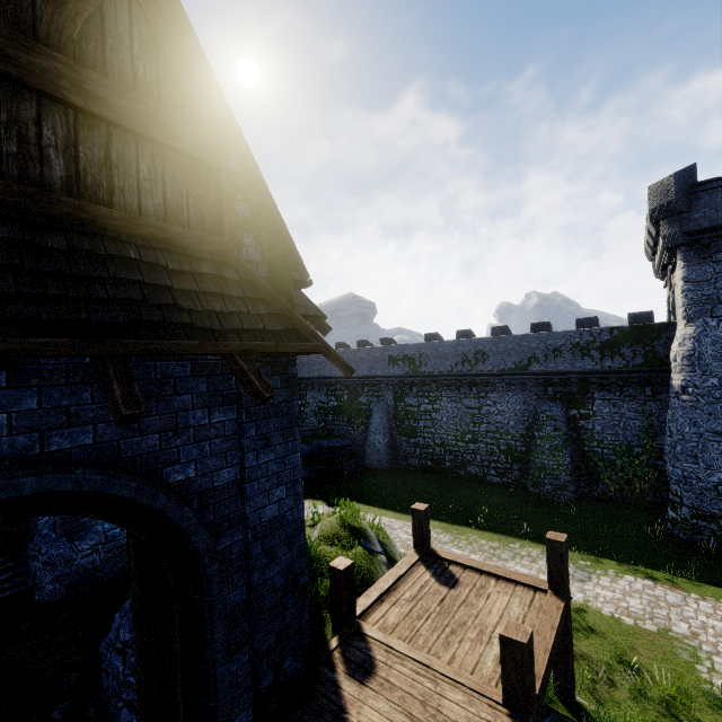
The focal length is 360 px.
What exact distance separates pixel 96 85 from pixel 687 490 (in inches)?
934

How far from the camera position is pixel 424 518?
8.76 metres

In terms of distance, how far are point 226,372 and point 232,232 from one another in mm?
1734

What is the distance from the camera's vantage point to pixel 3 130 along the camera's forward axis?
293cm

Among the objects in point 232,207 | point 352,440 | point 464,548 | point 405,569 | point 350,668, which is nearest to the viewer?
point 232,207

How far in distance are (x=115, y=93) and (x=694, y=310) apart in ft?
73.8

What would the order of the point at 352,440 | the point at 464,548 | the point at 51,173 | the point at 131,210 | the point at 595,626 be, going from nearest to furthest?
the point at 51,173, the point at 131,210, the point at 595,626, the point at 464,548, the point at 352,440

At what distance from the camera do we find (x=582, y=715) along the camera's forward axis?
673 cm

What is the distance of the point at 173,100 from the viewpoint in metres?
4.04

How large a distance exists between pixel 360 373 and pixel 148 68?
2884cm

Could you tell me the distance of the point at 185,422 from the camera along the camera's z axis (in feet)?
12.9

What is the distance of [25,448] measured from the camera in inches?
114

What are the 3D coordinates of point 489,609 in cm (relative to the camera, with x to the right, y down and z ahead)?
(239, 464, 674)

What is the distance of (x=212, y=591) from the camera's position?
382cm

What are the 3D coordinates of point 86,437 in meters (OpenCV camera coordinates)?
(-2.46, 0.68, 3.23)

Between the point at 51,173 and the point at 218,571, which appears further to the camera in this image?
the point at 218,571

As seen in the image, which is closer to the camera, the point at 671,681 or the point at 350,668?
the point at 350,668

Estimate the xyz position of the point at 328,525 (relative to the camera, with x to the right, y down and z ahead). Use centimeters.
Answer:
(-86, 440, 968)

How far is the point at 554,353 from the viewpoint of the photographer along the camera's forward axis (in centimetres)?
2286

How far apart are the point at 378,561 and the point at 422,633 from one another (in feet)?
8.87

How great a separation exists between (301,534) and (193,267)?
380 centimetres

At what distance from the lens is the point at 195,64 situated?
419cm
